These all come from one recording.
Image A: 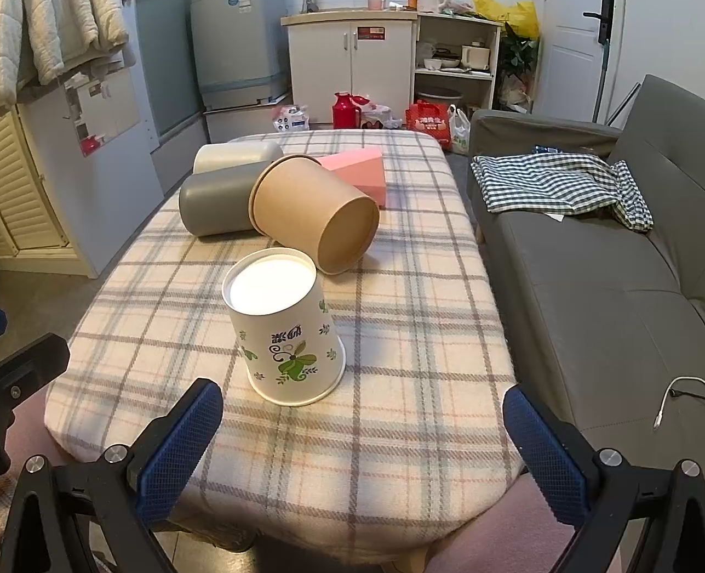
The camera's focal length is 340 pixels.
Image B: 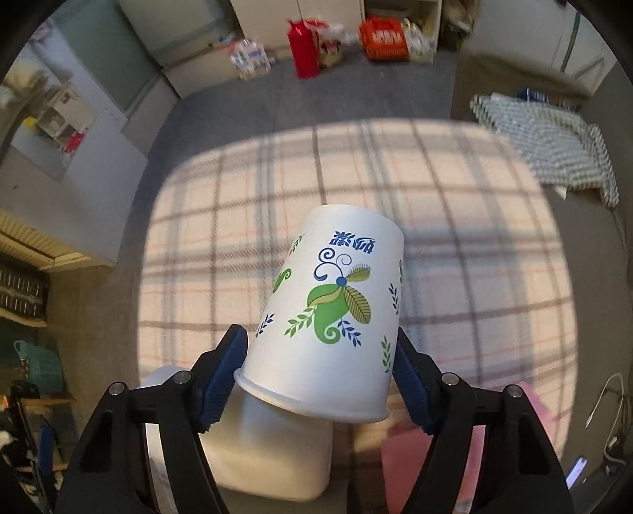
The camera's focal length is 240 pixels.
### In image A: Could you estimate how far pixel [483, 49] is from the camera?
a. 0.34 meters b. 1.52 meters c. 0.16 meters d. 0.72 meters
b

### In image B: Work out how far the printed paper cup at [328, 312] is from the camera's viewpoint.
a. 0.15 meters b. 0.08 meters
b

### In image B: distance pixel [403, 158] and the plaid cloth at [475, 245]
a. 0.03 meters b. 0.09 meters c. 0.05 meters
b

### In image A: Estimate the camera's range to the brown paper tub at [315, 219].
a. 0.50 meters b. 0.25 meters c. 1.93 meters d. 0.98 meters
b

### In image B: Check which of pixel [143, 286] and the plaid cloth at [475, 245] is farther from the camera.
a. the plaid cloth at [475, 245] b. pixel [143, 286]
b

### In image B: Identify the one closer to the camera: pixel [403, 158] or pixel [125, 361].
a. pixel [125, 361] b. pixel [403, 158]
b

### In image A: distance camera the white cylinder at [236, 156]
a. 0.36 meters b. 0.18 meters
a

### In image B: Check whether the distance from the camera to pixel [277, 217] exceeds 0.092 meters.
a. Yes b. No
a

